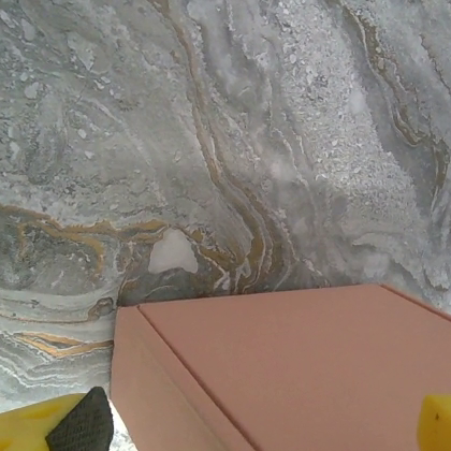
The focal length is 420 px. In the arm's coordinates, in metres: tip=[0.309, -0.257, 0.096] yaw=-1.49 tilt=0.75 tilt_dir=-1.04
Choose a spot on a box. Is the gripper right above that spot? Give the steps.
Box: at (262, 403)
Going straight down, the gripper lands at: (209, 385)
Error right in the picture ≈ 0.011 m
Error up in the picture ≈ -0.005 m
Picture right, in the arm's axes = (cos(yaw), sin(yaw)) = (cos(-1.49), sin(-1.49)) = (0.081, -0.997)
Picture up, in the arm's axes = (-sin(yaw), cos(yaw)) = (0.997, 0.081)
Move = error right · picture right + error up · picture up = 0.011 · (0.081, -0.997) + (-0.005) · (0.997, 0.081) = (-0.004, -0.011) m
Goal = tip + move = (0.309, -0.257) + (-0.004, -0.011) = (0.305, -0.268) m
Distance to move = √((-0.004)² + (-0.011)²) = 0.012 m
Lined up (within 0.02 m)? 0.012 < 0.02, so yes
